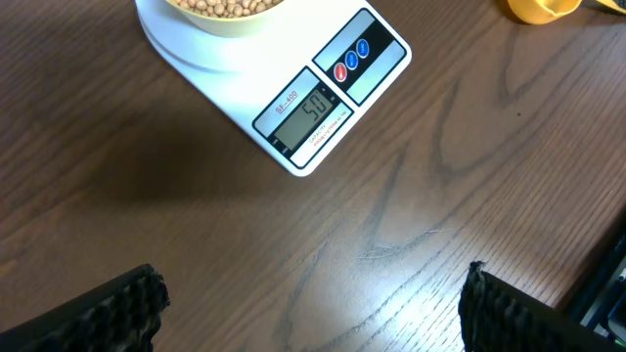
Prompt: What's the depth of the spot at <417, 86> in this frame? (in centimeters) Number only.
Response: 29.1

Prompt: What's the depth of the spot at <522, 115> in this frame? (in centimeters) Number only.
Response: 29.8

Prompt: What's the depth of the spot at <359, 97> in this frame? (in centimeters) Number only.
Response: 26.9

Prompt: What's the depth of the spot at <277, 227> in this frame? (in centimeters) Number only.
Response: 26.9

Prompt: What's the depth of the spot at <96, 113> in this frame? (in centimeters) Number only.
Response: 26.5

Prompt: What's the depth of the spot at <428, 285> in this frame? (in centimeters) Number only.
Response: 27.6

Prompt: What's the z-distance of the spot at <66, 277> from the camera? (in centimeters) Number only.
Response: 25.2

